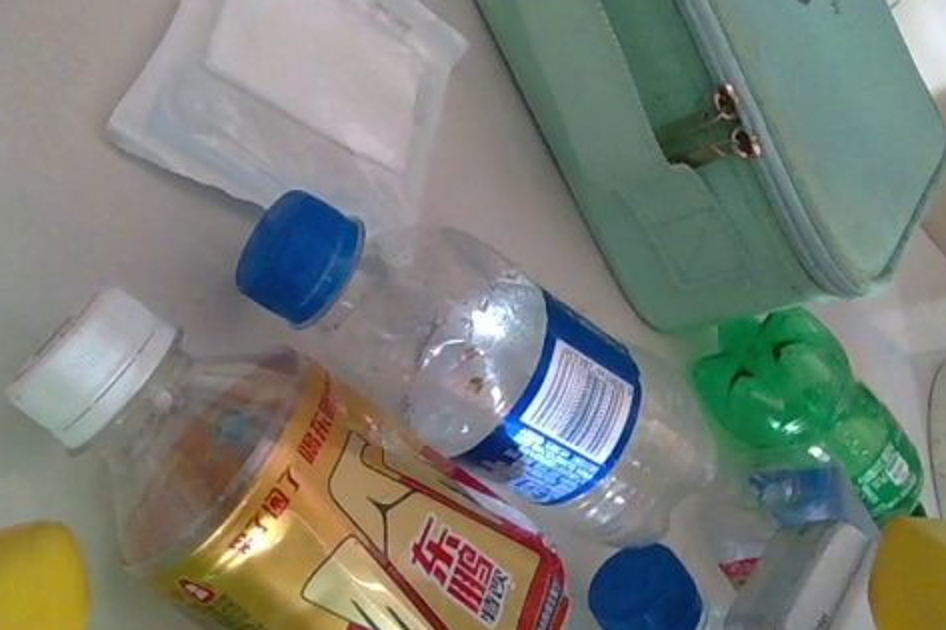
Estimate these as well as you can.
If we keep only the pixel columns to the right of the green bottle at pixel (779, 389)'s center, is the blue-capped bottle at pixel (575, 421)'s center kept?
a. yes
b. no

b.

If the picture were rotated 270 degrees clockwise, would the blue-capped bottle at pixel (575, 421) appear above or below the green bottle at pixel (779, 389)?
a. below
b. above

a.

